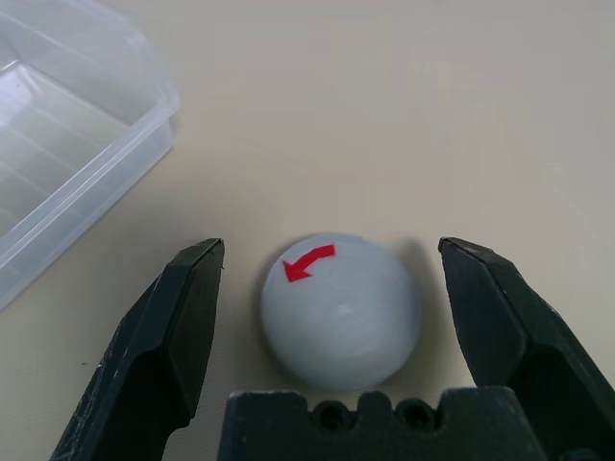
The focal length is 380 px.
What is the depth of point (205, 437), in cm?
11.1
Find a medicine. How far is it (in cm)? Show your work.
Pixel: (340, 311)
Opposite edges: (261, 312), (419, 312)
Span in the image = 419 - 261 = 158 px
Actual span ~ 5.1 cm
Depth = focal length * actual span / span in the image = 380 * 5.1 / 158 = 12.3 cm
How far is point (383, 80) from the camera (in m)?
0.177
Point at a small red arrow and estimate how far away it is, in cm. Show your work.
Pixel: (295, 271)
Opposite edges: (285, 273), (335, 252)
Span in the image = sqrt((335 - 285)**2 + (273 - 252)**2) = 54 px
Actual span ~ 1.8 cm
Depth = focal length * actual span / span in the image = 380 * 1.8 / 54 = 12.7 cm
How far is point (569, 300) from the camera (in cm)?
12.5
